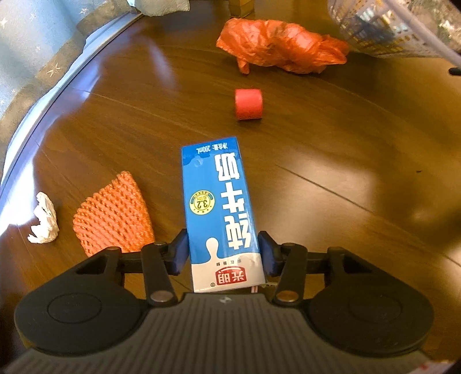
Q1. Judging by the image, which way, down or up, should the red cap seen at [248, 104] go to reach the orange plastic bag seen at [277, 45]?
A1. Up.

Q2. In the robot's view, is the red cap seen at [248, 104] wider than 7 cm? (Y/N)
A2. N.

